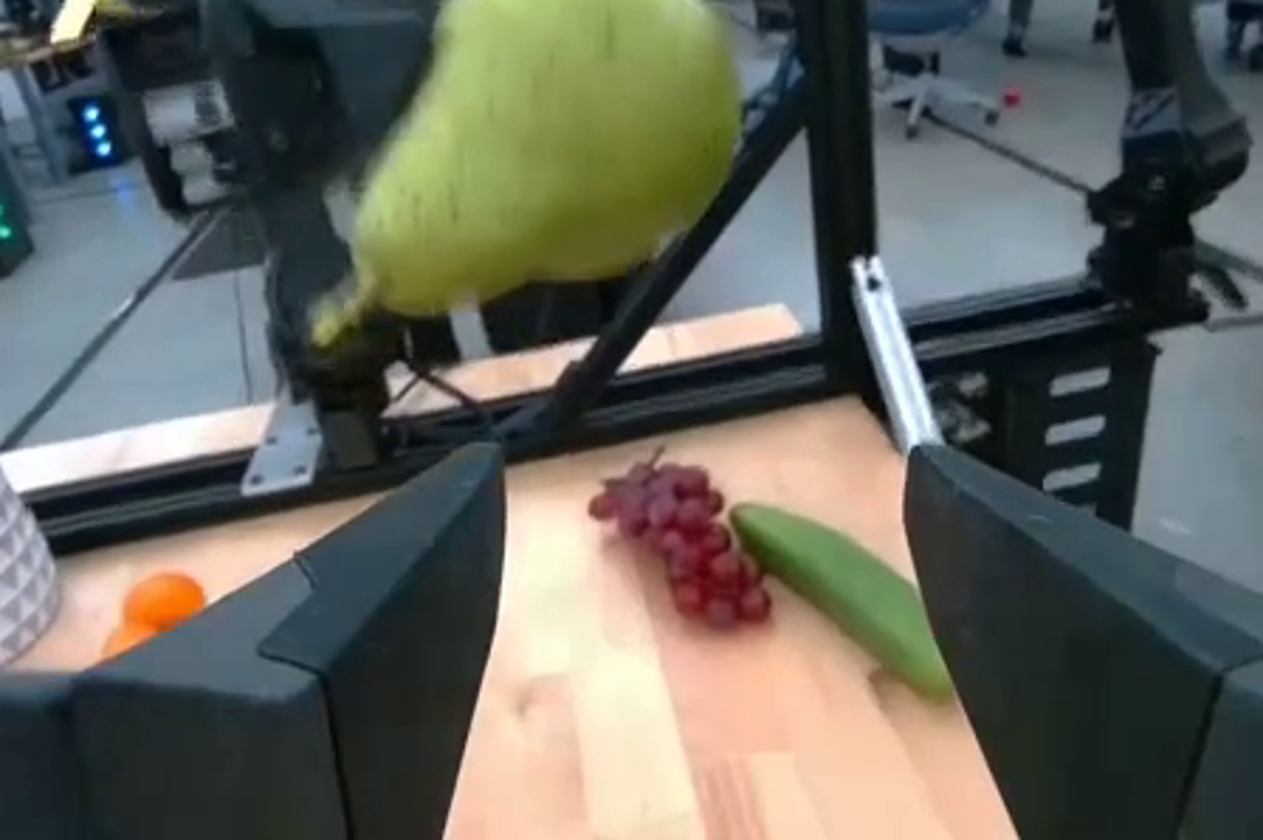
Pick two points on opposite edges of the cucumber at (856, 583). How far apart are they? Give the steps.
True size ≈ 3.9 cm
Endpoints: (829, 617), (878, 558)
Apparent size = √((878 − 829)² + (617 − 558)²) = 77 px
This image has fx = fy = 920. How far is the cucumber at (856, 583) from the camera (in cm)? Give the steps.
Depth = focal length × true size / apparent size = 920 × 3.9 / 77 = 46.6 cm
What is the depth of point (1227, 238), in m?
2.754
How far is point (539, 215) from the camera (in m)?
0.187
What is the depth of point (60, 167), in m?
5.288
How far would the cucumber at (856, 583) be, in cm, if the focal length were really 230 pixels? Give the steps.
Depth = focal length × true size / apparent size = 230 × 3.9 / 77 = 11.6 cm
